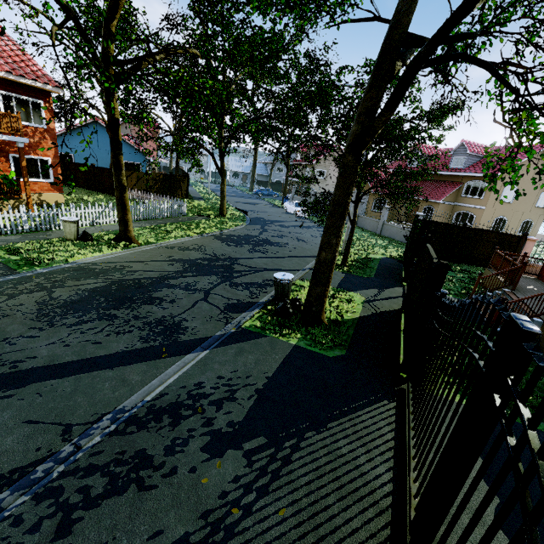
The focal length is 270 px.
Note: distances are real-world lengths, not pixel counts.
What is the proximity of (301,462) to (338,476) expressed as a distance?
0.54 metres

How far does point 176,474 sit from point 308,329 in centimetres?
459

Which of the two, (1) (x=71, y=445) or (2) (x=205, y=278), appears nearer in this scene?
(1) (x=71, y=445)

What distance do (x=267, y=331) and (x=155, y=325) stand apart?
9.34ft

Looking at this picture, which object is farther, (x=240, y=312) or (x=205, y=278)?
(x=205, y=278)

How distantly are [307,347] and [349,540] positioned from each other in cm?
377

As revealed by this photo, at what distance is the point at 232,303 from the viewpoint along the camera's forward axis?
8.52 meters

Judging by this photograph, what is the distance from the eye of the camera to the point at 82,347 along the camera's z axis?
18.9ft

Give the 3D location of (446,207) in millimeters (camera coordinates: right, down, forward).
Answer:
(18413, -6765, 28672)

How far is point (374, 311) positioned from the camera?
9.05m

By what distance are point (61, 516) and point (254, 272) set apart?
8936 mm

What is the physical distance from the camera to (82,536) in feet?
9.59

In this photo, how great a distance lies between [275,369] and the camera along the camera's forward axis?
5.79 meters

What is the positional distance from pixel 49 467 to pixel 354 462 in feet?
13.7

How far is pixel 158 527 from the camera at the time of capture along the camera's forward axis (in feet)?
10.0

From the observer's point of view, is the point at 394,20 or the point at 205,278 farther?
the point at 205,278

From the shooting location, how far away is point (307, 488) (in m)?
3.61

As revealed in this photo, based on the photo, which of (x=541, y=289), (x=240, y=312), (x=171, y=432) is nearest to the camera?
(x=171, y=432)

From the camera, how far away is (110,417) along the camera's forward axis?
4355mm

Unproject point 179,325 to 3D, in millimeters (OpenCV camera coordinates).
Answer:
(-2371, 1388, 6992)

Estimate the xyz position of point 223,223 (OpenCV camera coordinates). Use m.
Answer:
(-3.60, -3.60, 20.03)

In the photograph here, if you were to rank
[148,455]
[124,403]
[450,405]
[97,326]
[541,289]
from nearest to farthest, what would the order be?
[450,405] < [148,455] < [124,403] < [97,326] < [541,289]

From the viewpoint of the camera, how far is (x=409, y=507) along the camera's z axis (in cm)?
343
